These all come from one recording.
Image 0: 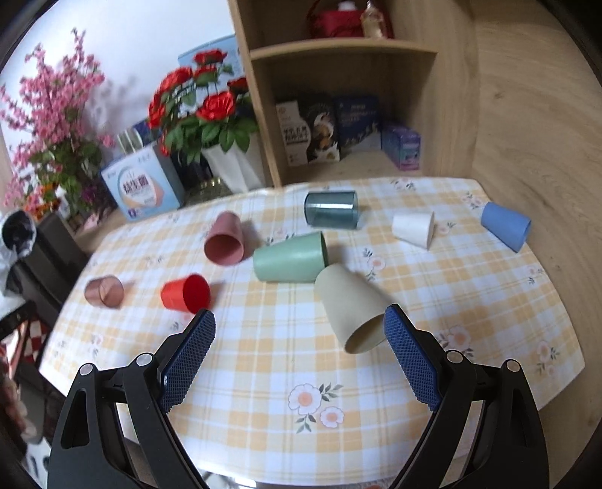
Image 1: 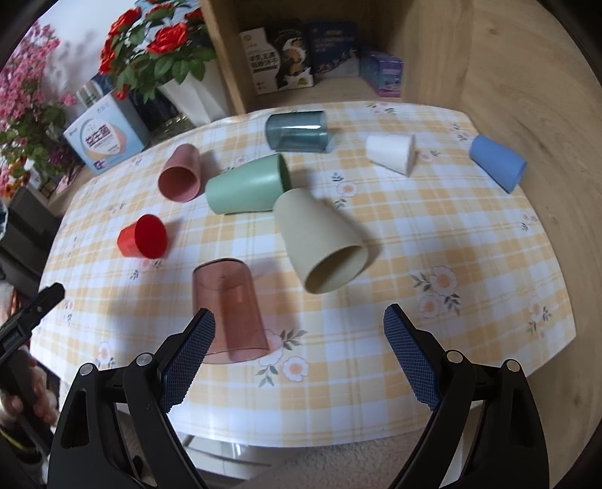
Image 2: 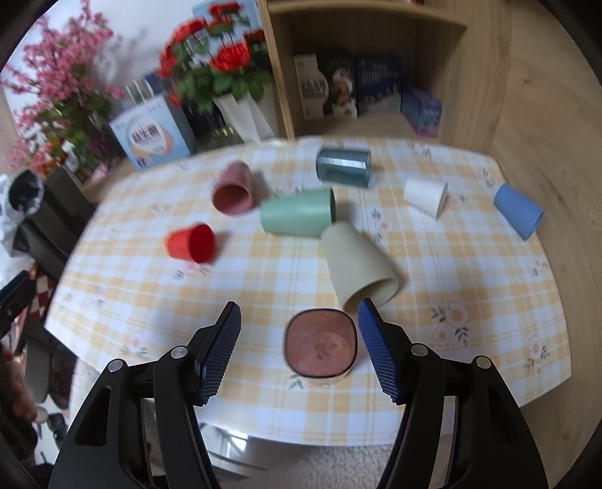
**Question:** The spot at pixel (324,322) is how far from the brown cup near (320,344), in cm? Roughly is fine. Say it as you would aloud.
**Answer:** Two centimetres

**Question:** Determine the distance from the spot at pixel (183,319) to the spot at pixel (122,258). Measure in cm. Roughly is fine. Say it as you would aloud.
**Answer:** Twenty-five centimetres

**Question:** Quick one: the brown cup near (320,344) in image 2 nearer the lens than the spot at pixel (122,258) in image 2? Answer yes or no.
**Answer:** Yes

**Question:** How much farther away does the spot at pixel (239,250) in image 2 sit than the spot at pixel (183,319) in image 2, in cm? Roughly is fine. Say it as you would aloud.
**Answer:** Six centimetres

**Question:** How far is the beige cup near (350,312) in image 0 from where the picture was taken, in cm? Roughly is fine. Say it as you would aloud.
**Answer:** Twenty-four centimetres

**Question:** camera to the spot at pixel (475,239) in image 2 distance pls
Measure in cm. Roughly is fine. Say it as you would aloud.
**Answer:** Thirty-one centimetres

